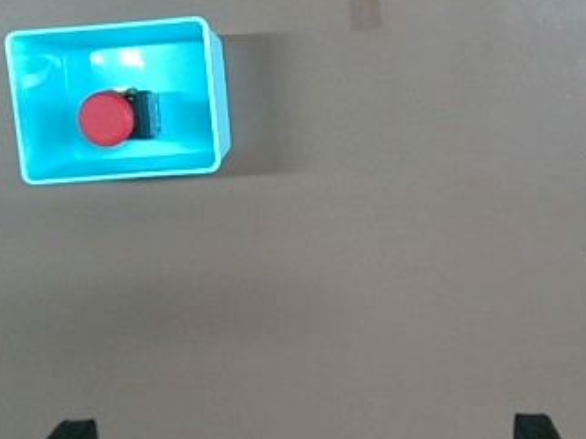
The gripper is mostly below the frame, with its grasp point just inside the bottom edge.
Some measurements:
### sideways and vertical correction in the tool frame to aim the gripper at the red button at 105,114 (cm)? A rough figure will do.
The alignment correction needed for the red button at 105,114 in the end effector's frame is 16 cm left and 7 cm up.

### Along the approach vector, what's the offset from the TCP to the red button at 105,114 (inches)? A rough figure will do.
The approach-axis offset between the TCP and the red button at 105,114 is 13 in.

